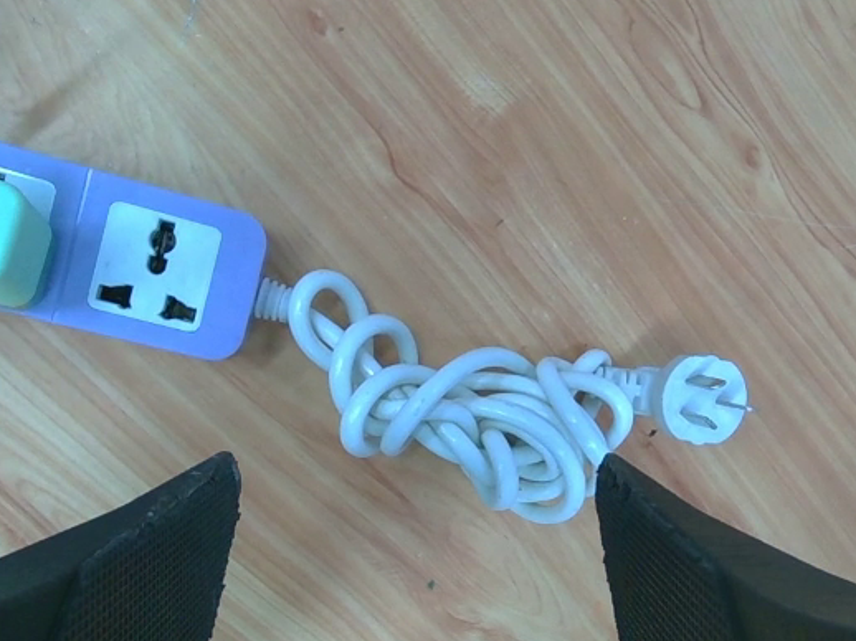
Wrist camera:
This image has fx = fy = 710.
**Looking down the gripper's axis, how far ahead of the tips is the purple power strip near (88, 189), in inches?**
Approximately 3.9 in

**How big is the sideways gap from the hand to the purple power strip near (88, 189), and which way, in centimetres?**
10.2 cm to the left

